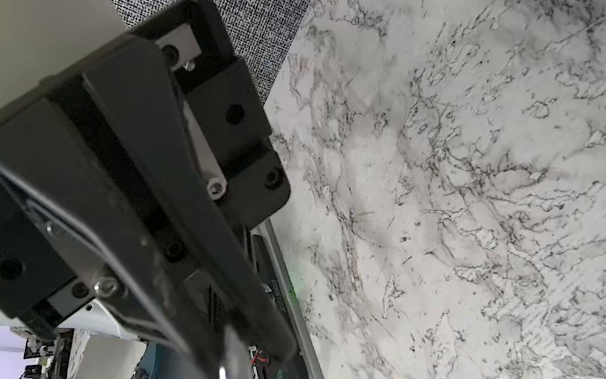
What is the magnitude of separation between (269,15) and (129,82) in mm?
575

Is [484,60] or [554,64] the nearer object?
[554,64]

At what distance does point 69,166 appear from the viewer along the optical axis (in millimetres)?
92

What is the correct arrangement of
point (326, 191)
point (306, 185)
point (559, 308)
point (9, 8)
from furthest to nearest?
point (306, 185), point (326, 191), point (559, 308), point (9, 8)

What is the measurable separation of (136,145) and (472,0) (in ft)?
1.051

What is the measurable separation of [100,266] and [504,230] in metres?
0.238

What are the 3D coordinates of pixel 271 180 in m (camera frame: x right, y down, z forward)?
(-0.012, -0.002, 0.157)

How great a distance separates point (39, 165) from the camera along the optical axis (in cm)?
9.3

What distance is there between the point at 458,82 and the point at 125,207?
302 mm

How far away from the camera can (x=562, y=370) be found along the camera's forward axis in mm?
234

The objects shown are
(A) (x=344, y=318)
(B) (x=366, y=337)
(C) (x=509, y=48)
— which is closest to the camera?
(C) (x=509, y=48)

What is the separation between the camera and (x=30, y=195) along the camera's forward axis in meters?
0.095

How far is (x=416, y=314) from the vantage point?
0.320m

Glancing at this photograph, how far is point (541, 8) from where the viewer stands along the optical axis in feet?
0.979

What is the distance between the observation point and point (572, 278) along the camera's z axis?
0.241m

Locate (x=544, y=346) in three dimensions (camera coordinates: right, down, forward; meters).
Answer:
(0.124, 0.078, 0.244)

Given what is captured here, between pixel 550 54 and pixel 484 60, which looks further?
pixel 484 60

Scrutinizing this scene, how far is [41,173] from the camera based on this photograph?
0.301 feet

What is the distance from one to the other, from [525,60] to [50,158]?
28.6 centimetres

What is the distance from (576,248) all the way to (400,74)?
20.3cm

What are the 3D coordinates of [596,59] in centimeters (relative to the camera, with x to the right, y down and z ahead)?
(15.2, -6.2, 26.3)

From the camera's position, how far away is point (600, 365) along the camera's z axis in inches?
8.71

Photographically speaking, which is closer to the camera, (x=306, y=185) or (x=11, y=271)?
(x=11, y=271)
